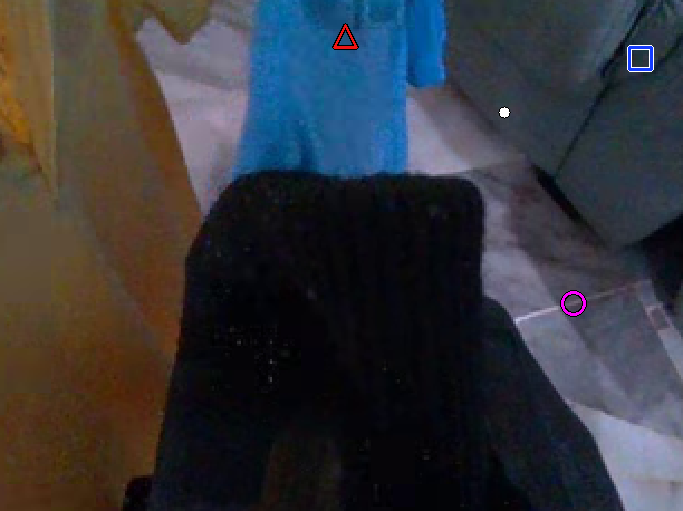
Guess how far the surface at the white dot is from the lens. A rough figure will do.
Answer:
Roughly 39 inches from the viewpoint.
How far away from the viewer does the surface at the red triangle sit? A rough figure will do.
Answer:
Estimated at 5 inches.
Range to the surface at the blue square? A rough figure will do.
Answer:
Depth: 29 inches.
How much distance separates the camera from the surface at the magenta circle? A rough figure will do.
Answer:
Estimated at 34 inches.
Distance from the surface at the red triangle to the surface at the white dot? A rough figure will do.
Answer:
They're about 37 inches apart.
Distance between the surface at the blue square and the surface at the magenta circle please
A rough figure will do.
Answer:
I get 14 inches.
